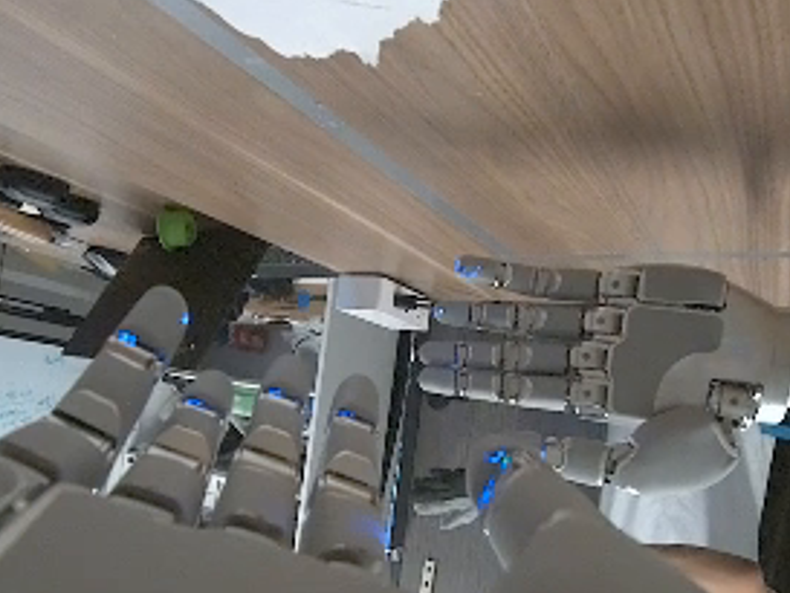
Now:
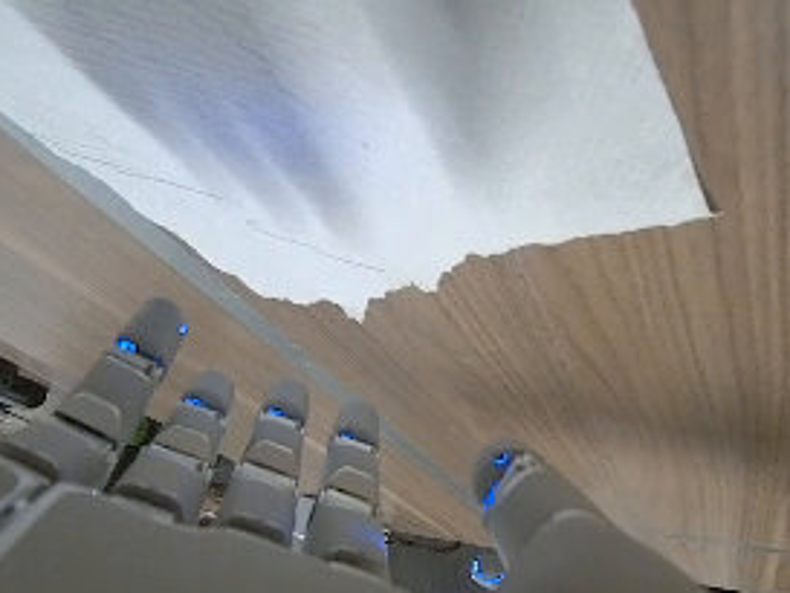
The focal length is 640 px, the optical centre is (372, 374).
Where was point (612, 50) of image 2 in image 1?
out of view
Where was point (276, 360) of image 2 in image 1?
[304, 124]
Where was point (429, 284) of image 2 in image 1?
[432, 16]
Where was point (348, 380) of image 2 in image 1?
[373, 136]
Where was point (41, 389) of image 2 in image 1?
[93, 204]
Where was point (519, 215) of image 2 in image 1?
out of view
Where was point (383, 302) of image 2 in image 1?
[393, 42]
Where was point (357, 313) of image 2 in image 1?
[372, 59]
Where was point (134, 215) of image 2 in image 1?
out of view
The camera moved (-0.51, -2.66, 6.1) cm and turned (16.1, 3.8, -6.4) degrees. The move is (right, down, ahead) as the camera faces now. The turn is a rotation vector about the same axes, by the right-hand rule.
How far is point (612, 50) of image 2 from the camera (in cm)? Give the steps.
Match in image 1: out of view, so can't triangulate
Estimated depth ≈ 14.6 cm
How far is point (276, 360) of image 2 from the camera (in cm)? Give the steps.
Match in image 1: (304, 124)
Lens distortion: small, but non-square pixels can throw off triangulation
Estimated depth ≈ 38.9 cm
